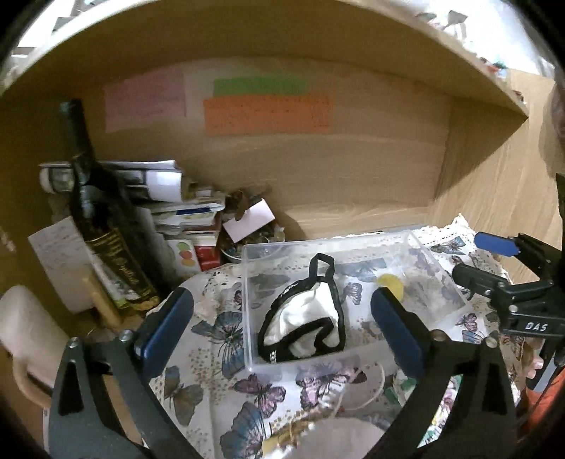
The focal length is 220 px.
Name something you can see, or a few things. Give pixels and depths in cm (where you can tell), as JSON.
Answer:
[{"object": "clear plastic box", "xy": [247, 304]}, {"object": "dark bottle", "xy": [102, 226], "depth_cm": 14.5}]

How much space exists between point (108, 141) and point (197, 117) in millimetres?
158

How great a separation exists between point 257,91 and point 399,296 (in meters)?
0.335

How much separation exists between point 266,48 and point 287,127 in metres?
0.128

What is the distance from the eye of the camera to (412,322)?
7.1 centimetres

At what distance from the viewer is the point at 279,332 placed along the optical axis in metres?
0.210

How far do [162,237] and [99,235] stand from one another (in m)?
0.084

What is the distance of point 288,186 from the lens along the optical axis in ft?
1.181

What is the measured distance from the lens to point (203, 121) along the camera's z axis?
27.2 centimetres

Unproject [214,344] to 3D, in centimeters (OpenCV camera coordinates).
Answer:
(-7.8, 13.4, 21.7)

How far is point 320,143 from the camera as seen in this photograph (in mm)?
328

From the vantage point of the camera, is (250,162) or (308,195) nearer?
(250,162)

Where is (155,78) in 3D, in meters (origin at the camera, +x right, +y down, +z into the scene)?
(-0.179, -0.215, 0.214)

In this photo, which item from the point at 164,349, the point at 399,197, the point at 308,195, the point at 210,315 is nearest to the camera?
the point at 164,349

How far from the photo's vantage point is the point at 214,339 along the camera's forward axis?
0.223m

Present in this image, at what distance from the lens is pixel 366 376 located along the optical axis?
0.183 m

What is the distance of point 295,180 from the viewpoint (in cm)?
35.6
